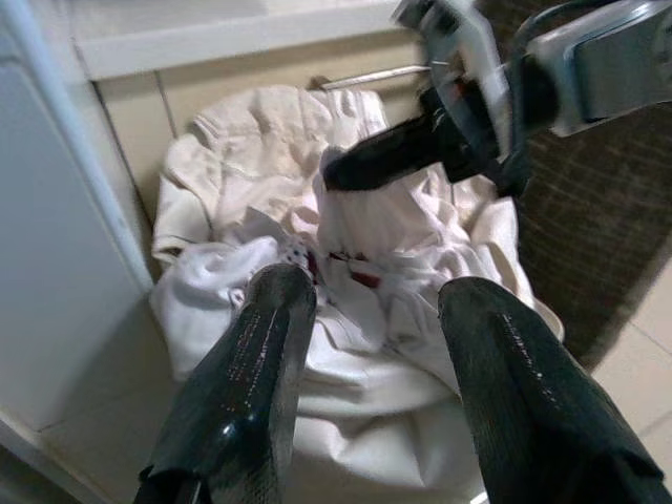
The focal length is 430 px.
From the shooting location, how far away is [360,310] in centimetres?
31.4

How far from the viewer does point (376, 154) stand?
0.898 ft

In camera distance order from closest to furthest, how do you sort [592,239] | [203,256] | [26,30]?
1. [26,30]
2. [203,256]
3. [592,239]

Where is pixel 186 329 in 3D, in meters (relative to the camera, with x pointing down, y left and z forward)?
(0.048, 0.096, 0.266)

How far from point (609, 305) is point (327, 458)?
38.6 cm

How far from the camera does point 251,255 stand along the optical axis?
11.59 inches

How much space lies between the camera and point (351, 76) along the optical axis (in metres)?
0.575

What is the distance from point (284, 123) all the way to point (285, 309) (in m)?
0.416

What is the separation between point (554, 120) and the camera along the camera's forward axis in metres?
0.238

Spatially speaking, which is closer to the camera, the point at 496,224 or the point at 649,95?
the point at 649,95

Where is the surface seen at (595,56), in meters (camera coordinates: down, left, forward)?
(-0.101, -0.132, 0.218)

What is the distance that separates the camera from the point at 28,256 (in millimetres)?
255

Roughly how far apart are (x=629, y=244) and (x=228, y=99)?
457 mm

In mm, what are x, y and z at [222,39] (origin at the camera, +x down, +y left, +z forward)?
(-231, 128, 461)

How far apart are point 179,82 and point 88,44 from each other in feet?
0.310

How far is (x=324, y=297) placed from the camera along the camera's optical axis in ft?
1.035

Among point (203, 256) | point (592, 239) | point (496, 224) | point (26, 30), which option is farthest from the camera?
point (592, 239)

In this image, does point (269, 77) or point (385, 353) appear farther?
point (269, 77)

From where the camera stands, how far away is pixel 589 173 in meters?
0.474

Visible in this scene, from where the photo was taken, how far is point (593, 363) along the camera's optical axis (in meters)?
0.529

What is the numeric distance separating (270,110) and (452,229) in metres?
0.232

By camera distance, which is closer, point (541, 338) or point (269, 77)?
point (541, 338)

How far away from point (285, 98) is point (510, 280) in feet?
1.013
